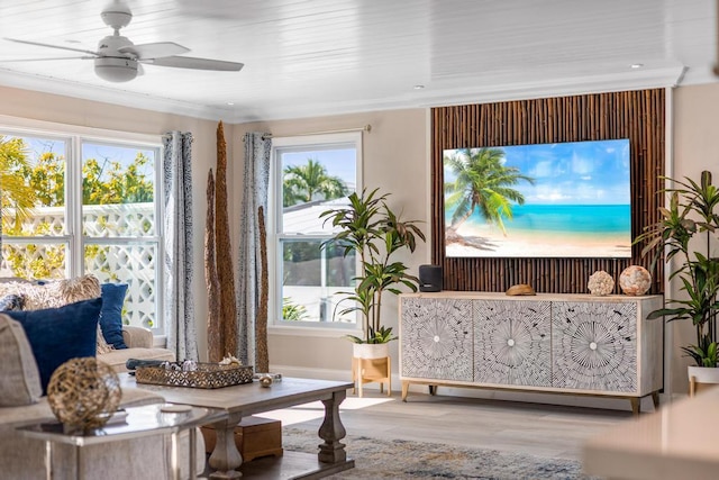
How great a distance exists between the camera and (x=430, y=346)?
721 cm

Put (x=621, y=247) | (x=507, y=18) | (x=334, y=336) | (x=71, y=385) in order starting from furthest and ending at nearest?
(x=334, y=336) > (x=621, y=247) > (x=507, y=18) > (x=71, y=385)

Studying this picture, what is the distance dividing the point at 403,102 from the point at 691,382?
3.27 m

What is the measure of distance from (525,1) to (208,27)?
1.81 meters

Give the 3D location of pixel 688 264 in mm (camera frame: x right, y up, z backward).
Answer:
(2318, -174, -6445)

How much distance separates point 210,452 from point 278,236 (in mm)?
3765

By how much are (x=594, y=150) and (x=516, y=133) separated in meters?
0.69

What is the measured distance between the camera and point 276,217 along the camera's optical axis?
28.5 feet

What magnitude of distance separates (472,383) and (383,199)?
1.86 m

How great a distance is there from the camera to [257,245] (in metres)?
8.54

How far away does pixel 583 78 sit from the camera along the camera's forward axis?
22.7 ft

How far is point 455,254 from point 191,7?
3.50 m

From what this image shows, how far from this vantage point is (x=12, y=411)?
3.49 meters

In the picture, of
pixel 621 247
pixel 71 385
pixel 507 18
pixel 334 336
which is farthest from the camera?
pixel 334 336

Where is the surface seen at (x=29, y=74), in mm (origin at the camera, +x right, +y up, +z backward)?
(-2429, 1216, -6730)

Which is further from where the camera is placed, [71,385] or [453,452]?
[453,452]

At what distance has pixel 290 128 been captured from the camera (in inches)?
336

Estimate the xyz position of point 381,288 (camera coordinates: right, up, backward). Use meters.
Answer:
(0.18, -0.40, -7.57)

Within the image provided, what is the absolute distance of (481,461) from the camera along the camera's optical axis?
5168mm

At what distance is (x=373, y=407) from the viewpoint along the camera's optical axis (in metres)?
7.10

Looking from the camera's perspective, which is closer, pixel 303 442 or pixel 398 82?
pixel 303 442

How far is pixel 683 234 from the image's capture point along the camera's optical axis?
20.9 ft

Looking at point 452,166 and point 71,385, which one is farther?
point 452,166
